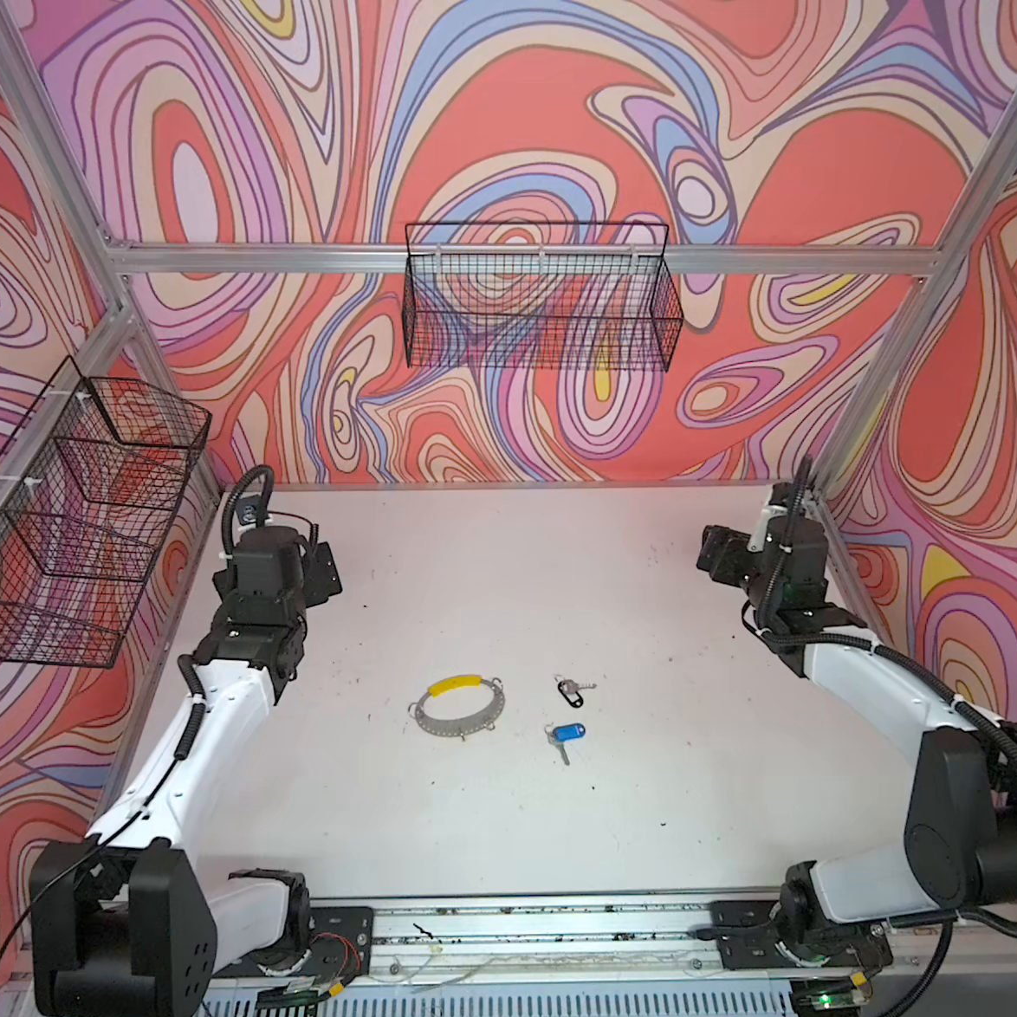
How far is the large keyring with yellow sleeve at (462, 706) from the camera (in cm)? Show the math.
Endpoints: (419, 724), (505, 689)
Actual span ≈ 13.6 cm
Apparent span = √((505 − 419)² + (724 − 689)²) = 93 px
Focal length ≈ 630 px
Distance = focal length × actual span / apparent span = 630 × 13.6 / 93 = 92.1 cm
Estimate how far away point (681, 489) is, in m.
1.276
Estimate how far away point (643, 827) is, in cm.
83.7
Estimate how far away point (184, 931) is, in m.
0.410
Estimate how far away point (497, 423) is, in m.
1.186
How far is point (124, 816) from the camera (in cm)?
42.9
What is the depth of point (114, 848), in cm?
41.4
